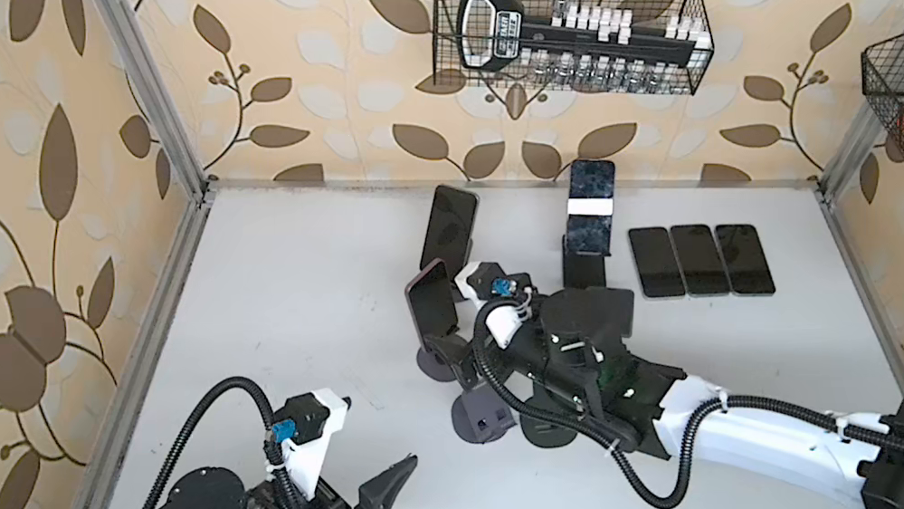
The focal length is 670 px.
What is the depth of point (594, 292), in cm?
93.5
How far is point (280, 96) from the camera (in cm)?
112.3
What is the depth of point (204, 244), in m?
1.167
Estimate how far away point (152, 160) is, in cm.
114.4
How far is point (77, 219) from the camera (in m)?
0.919
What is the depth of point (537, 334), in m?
0.701
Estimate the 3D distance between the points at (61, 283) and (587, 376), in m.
0.702
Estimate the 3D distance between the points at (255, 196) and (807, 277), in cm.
97.0
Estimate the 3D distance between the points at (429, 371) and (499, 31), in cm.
49.0
